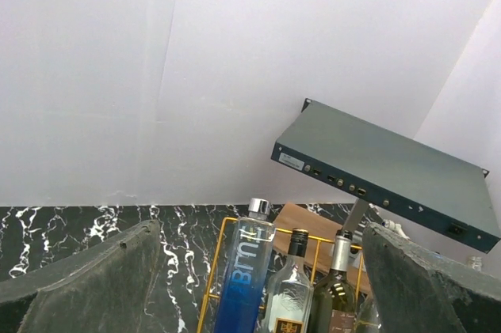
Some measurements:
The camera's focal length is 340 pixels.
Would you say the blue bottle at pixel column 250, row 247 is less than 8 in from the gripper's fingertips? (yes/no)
No.

